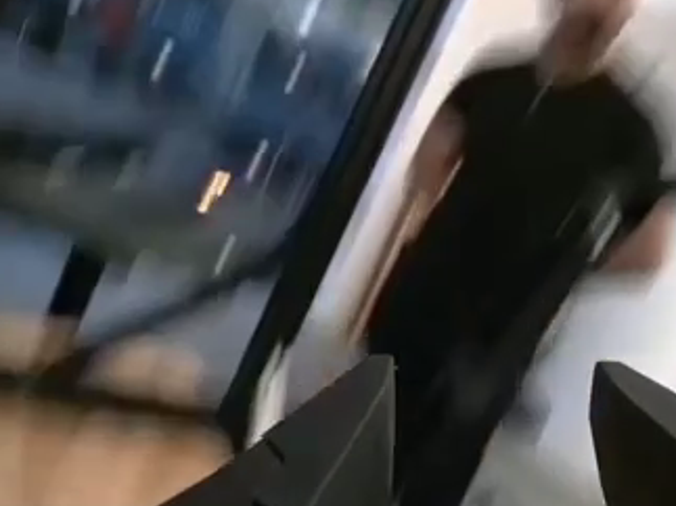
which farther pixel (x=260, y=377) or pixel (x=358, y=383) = pixel (x=260, y=377)
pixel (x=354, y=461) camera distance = 75 mm
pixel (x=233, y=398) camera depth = 740 mm
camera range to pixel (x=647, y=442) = 79 mm
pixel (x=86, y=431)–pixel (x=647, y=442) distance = 706 mm
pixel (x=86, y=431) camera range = 705 mm
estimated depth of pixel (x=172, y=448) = 731 mm
